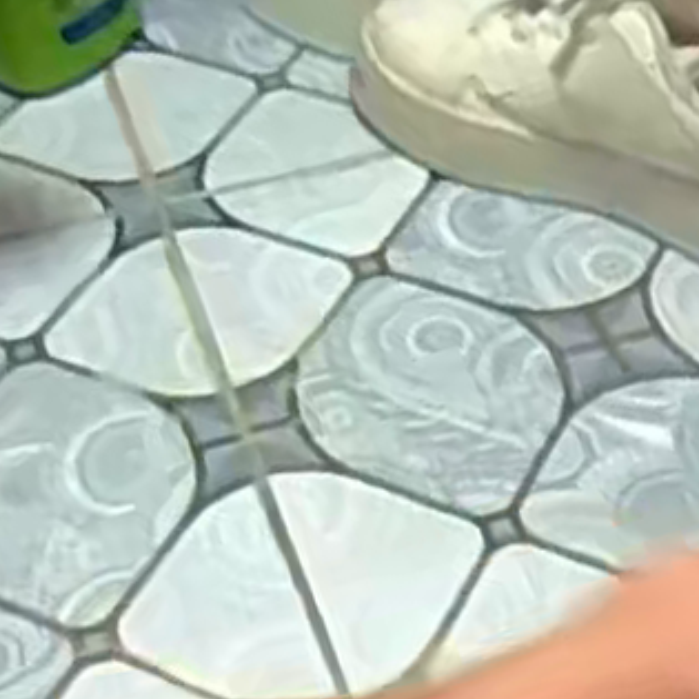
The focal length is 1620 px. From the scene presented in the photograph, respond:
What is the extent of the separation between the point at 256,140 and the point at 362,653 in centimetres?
29.6

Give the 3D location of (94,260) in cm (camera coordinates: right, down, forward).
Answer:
(-11.2, -3.9, 70.9)

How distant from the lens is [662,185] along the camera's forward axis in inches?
26.81

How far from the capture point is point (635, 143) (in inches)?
26.50

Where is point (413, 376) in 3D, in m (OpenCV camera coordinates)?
(0.026, 0.011, 0.652)

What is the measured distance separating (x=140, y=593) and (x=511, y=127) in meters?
0.265

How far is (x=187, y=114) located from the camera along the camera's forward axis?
2.689ft

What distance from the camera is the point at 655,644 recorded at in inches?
8.80

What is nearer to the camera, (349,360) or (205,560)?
(205,560)

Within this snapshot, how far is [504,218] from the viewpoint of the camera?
28.34 inches

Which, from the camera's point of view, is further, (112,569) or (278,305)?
(278,305)

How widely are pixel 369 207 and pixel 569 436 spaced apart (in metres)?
0.161

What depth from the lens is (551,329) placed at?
2.197 ft

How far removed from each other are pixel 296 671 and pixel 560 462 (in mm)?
133

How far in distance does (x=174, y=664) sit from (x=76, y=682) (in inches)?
1.30

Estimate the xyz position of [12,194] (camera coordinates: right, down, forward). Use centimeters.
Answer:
(-15.5, -7.2, 74.2)

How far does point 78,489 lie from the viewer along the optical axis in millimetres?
616

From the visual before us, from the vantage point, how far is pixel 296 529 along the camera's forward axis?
595mm

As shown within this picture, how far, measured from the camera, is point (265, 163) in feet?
2.484

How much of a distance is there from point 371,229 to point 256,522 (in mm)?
173

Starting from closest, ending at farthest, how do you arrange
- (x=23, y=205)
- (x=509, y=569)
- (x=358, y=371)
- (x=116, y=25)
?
(x=509, y=569), (x=358, y=371), (x=23, y=205), (x=116, y=25)

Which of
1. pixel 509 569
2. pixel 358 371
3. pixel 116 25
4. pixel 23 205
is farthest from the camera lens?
pixel 116 25
